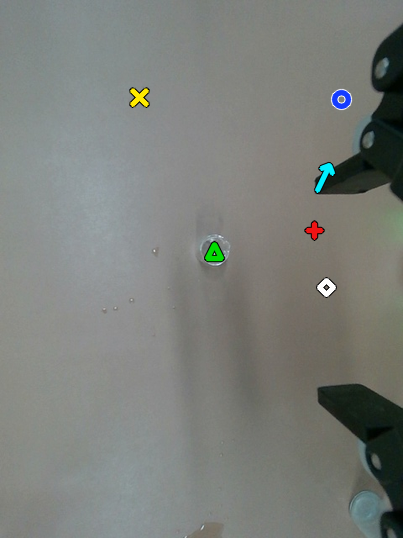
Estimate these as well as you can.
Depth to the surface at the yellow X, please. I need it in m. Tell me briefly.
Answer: The surface at the yellow X sits about 0.570 metres away.
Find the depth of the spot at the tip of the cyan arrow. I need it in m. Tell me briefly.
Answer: That's 0.649 metres.
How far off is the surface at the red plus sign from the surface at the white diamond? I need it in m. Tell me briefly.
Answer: Best guess: 0.119 metres.
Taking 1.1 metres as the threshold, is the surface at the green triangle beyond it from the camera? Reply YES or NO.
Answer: NO
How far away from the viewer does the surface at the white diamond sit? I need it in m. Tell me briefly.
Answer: I'd say 0.649 metres.
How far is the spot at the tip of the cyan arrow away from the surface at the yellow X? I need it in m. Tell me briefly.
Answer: Straight line: 0.387 metres.
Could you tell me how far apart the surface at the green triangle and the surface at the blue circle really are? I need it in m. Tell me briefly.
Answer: Roughly 0.410 metres.
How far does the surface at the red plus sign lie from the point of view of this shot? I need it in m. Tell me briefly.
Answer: That's 0.642 metres.
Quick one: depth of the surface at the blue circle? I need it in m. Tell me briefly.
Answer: Around 0.654 metres.
